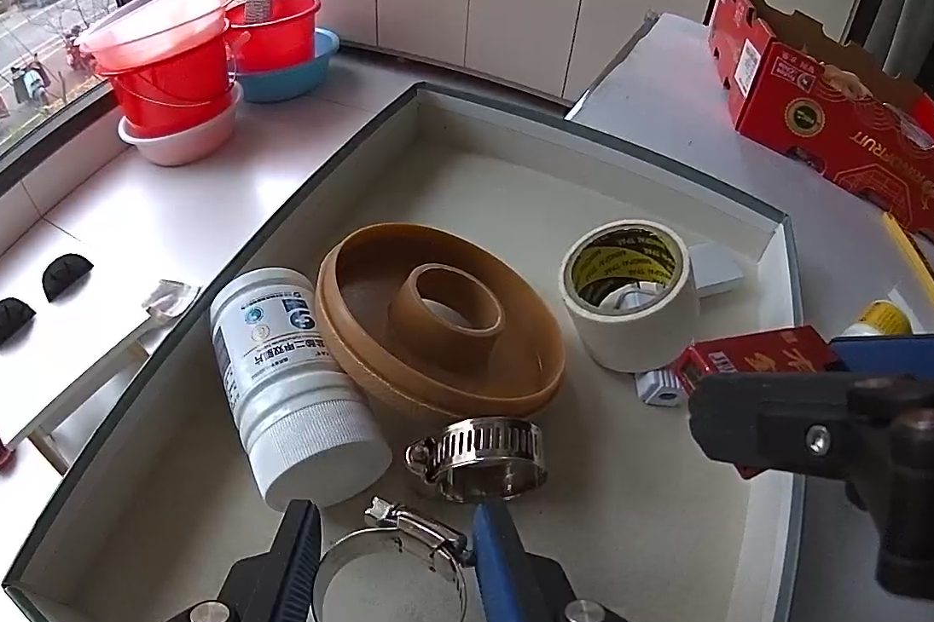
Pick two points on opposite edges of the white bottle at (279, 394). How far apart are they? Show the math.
Real span ≈ 3.2 cm
Edges: (234, 416), (337, 366)
Span in the image = √((337 - 234)² + (416 - 366)²) = 114 px
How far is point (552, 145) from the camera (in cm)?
23.8
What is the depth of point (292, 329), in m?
0.148
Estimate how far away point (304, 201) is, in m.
0.197
